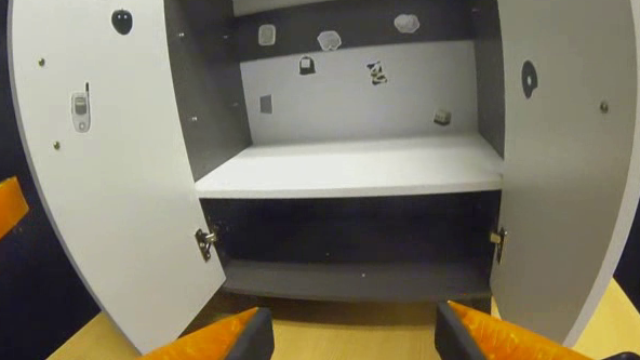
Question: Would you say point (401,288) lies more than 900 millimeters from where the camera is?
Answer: No.

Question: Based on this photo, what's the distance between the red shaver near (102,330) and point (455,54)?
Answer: Not visible.

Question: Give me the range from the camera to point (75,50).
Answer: Approximately 285 millimeters.

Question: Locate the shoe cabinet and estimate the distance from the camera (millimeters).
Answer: (354,164), 564 millimeters

